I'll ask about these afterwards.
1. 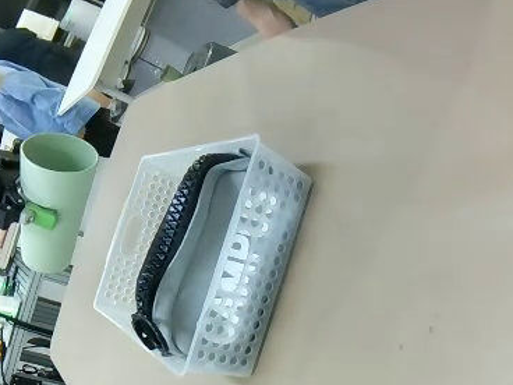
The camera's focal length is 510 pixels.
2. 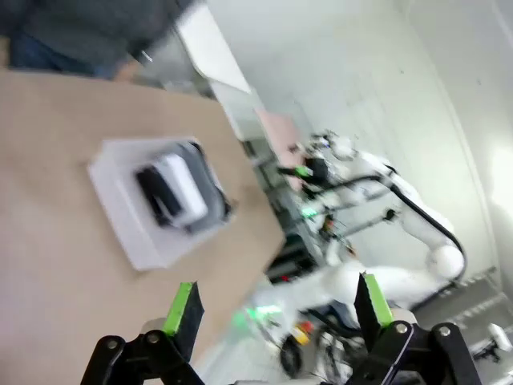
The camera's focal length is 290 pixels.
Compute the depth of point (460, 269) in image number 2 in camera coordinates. roughly 71.2 cm
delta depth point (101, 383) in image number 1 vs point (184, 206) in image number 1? roughly 28.7 cm
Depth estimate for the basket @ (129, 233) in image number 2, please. roughly 43.1 cm
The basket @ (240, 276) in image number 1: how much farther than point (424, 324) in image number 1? roughly 9.2 cm
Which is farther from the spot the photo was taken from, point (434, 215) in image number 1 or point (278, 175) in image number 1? point (278, 175) in image number 1
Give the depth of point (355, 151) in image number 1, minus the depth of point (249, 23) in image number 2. -225.7 cm
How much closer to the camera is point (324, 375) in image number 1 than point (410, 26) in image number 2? 240.0 cm
